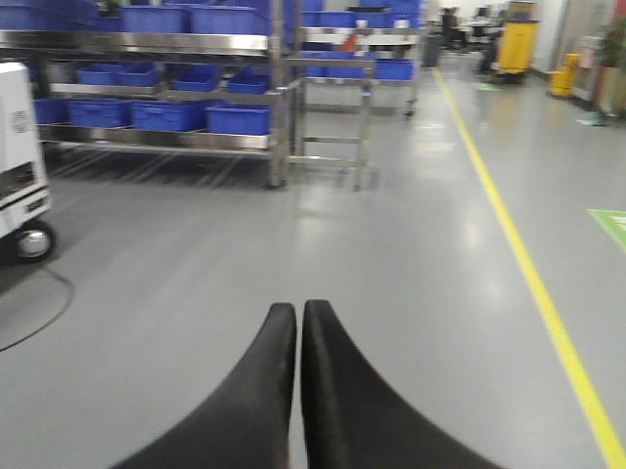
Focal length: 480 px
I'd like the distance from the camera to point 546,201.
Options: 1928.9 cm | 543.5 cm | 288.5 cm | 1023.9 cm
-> 288.5 cm
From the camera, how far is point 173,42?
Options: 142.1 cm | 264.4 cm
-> 264.4 cm
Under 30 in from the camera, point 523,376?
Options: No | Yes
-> No
